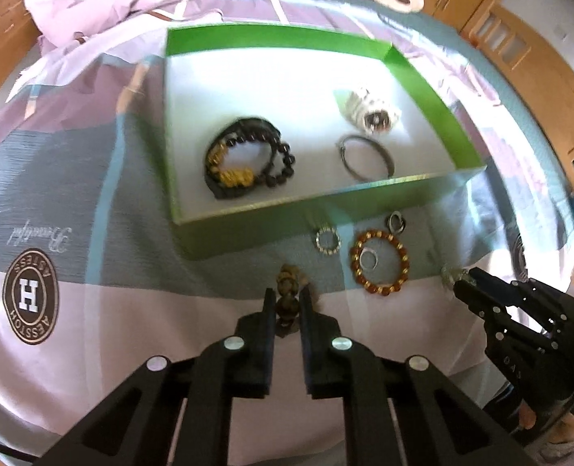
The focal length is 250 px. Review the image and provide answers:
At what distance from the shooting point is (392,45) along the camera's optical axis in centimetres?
23.8

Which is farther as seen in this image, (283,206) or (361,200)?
(361,200)

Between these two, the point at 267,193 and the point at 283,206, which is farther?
the point at 267,193

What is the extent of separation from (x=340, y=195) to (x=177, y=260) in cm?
11.7

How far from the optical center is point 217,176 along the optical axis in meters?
0.169

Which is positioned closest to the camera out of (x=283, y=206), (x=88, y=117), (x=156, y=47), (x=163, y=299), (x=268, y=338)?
(x=268, y=338)

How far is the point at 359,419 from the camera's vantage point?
4.6cm

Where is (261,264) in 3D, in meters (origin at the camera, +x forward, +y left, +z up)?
(0.179, 0.018, -0.022)

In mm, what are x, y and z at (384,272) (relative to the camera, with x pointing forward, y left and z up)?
(201, -83, -33)

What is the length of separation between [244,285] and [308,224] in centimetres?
6.2

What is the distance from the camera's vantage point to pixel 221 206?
185 mm

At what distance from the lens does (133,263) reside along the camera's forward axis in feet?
0.508

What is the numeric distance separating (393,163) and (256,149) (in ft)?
0.473

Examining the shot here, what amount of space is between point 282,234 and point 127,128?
17.0 cm

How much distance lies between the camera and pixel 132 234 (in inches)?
6.36

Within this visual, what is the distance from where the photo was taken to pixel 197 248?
0.470 feet

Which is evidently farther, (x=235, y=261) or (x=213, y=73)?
(x=213, y=73)

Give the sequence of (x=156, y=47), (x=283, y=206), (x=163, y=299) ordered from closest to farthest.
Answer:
1. (x=283, y=206)
2. (x=163, y=299)
3. (x=156, y=47)

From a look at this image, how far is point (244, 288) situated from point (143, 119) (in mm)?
180

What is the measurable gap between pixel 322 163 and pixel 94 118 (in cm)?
24.3

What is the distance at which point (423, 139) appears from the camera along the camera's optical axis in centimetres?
25.5

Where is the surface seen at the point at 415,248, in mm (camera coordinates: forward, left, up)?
(218, -123, -14)

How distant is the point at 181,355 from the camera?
5.61 inches
